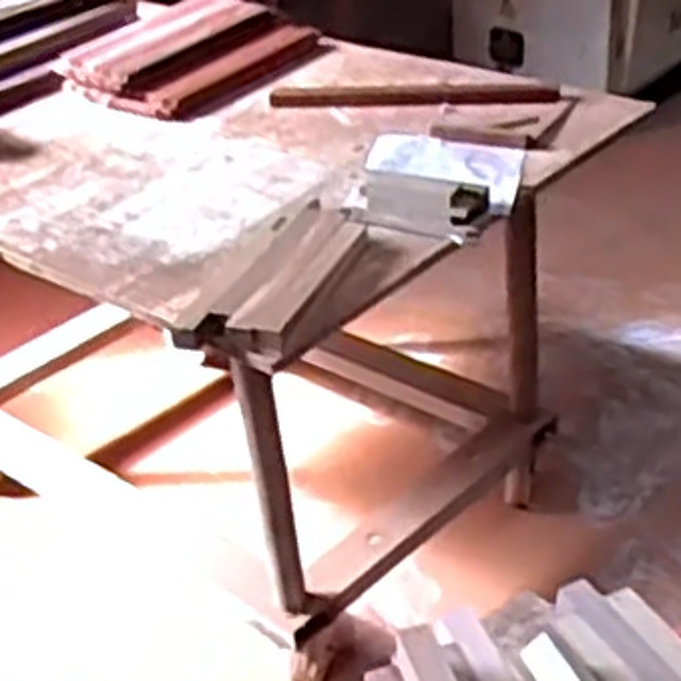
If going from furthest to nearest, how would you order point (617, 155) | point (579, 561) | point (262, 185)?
point (617, 155) → point (579, 561) → point (262, 185)

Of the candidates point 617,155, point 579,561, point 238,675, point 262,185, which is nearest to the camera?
point 262,185

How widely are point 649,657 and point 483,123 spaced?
3.489 feet

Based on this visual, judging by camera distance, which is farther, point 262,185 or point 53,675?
point 53,675

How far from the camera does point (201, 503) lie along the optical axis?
6.534 ft

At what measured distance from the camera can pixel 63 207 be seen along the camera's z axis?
5.174 feet

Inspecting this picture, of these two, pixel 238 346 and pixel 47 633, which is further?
pixel 47 633

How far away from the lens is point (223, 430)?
2.14 meters

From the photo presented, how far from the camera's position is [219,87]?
186.3 centimetres

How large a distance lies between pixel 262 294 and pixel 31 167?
55.1cm

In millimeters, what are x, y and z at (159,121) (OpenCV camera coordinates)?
(-260, -311, 1801)

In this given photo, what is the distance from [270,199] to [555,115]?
413mm

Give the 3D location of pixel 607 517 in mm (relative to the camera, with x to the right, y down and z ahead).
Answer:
(462, 305, 2059)

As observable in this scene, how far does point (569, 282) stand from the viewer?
2.60 metres

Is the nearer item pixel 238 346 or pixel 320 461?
pixel 238 346

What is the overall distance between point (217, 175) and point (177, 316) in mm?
381

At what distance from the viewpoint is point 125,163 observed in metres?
1.70

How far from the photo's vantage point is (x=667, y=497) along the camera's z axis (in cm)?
207.1

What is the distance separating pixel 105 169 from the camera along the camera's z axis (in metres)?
1.68

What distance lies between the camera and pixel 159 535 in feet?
6.44

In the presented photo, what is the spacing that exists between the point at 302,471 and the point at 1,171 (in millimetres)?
734

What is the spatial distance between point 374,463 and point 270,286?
0.96 m

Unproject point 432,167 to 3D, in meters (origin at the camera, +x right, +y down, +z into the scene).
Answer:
(0.117, -0.215, 1.563)
